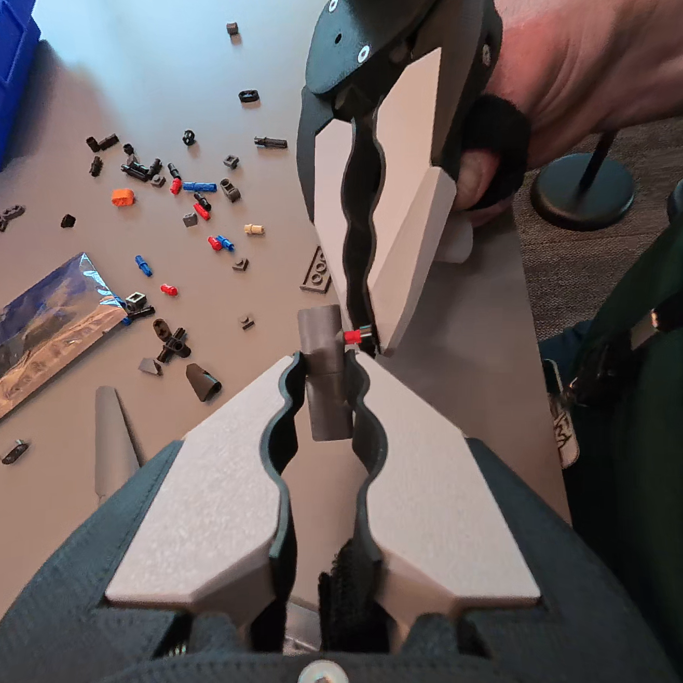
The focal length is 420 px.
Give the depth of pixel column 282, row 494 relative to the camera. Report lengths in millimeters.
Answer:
It's roughly 76 mm from the lens.
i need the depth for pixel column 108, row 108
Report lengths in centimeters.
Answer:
The camera is 37.4 cm from pixel column 108, row 108.
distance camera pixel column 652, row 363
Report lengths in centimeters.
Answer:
Looks like 17.5 cm.
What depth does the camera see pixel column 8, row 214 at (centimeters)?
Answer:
The depth is 32.3 cm.
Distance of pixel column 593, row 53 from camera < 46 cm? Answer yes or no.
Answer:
yes
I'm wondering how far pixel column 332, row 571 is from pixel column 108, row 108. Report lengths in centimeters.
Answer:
I get 40.2 cm.
